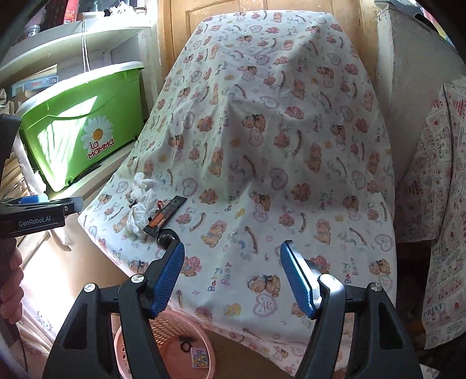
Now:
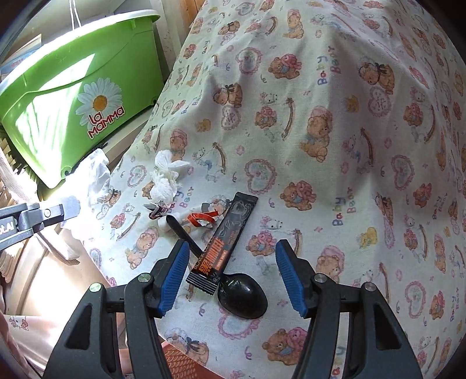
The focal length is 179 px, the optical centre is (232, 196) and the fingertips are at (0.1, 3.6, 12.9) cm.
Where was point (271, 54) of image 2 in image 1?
[200, 116]
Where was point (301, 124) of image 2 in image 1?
[209, 157]
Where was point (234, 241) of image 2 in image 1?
[169, 215]
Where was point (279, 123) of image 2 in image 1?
[200, 157]
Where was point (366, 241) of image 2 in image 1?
[238, 215]
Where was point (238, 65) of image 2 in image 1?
[182, 123]
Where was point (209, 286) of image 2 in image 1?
[153, 233]
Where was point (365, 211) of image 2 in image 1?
[242, 201]
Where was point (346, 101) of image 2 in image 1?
[231, 141]
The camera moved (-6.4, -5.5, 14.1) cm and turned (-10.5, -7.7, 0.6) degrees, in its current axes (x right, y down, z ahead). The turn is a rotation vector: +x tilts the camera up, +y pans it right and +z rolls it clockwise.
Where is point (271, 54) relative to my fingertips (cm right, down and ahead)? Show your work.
Match in image 1: (200, 116)
Lens distortion: too large to triangulate
Estimated depth ≈ 14.1 cm
Right of the camera ≈ 4.0 cm
Down from the camera ≈ -14.8 cm
Offset = (right, down, depth) − fingertips = (4.0, -14.8, 14.1) − (0.1, 3.6, 12.9) = (3.9, -18.4, 1.2) cm
Between the fingers? no
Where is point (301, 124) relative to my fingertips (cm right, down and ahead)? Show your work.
Match in image 1: (209, 157)
Lens distortion: too large to triangulate
Estimated depth ≈ 14.6 cm
Right of the camera ≈ 6.3 cm
Down from the camera ≈ -6.6 cm
Offset = (right, down, depth) − fingertips = (6.3, -6.6, 14.6) − (0.1, 3.6, 12.9) = (6.2, -10.2, 1.7) cm
Between the fingers? no
